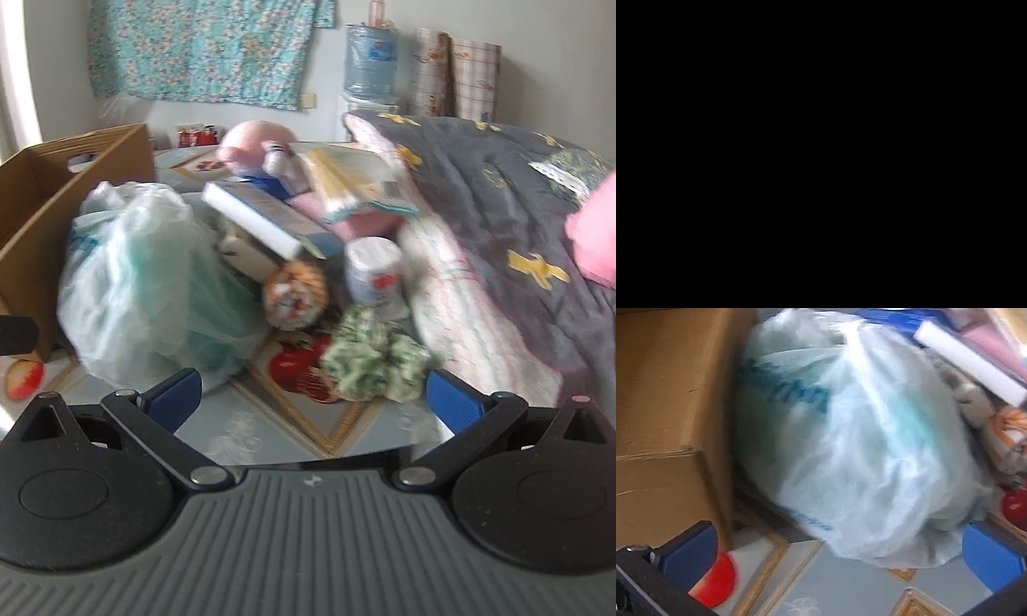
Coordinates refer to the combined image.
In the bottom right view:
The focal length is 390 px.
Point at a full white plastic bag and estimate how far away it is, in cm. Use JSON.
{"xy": [858, 434], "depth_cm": 23.1}
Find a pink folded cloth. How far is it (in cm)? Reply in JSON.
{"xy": [1006, 353], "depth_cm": 37.1}
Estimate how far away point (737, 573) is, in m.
0.25
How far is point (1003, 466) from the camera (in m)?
0.31
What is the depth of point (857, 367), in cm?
25.4
